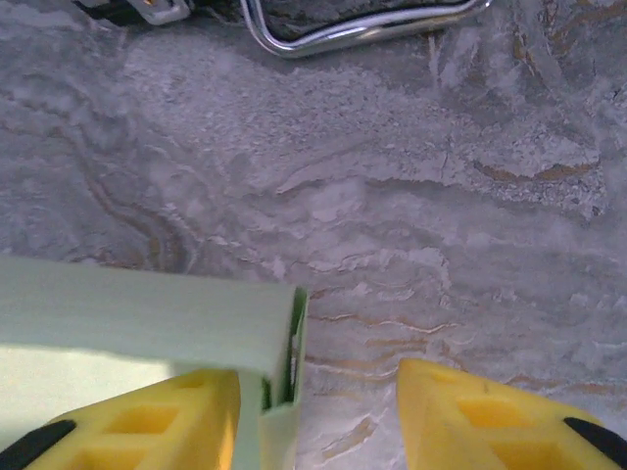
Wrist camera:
Operator: Measure how far the metal handle located at (377, 26) sits above or below the gripper's centerline in the wrist view. Give it in centimeters. Positive means down.
Robot: -8.3
Operator: How far does the hand have to reach forward to get level with the paper box located at (76, 361) in centimeters?
Robot: 3.0
Operator: Robot, how far forward along the gripper's axis is the metal handle located at (377, 26) from your fingertips in centimeters?
Robot: 10.7
